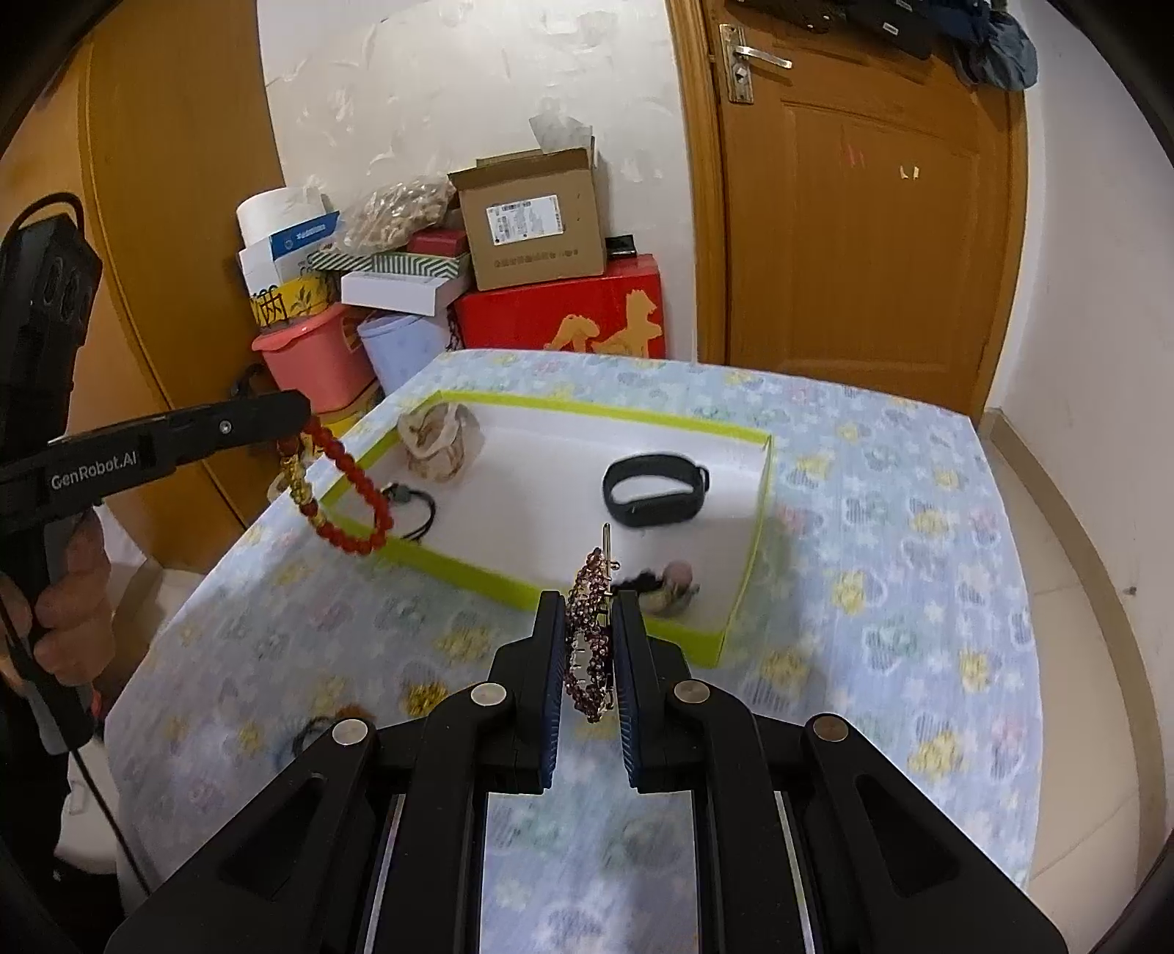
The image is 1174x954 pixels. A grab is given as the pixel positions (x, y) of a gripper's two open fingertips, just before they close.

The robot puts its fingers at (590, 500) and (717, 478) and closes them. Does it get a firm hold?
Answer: Yes

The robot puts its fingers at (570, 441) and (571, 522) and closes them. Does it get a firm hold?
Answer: No

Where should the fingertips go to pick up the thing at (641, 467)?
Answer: [[587, 505], [725, 489]]

